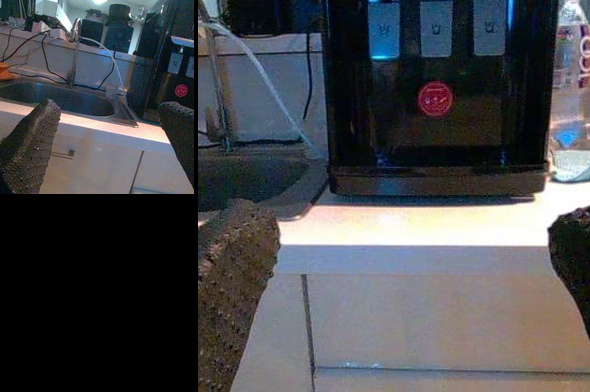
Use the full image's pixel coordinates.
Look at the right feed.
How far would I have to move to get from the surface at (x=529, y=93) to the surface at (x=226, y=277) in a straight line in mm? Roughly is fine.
507 mm
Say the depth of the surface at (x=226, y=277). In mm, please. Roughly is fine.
77 mm
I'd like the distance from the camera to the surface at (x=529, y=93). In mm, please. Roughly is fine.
525 mm
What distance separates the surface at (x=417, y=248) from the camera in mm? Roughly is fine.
432 mm
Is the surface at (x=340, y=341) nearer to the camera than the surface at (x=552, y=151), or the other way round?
the surface at (x=340, y=341)
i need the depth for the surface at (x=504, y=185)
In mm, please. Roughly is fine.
533 mm
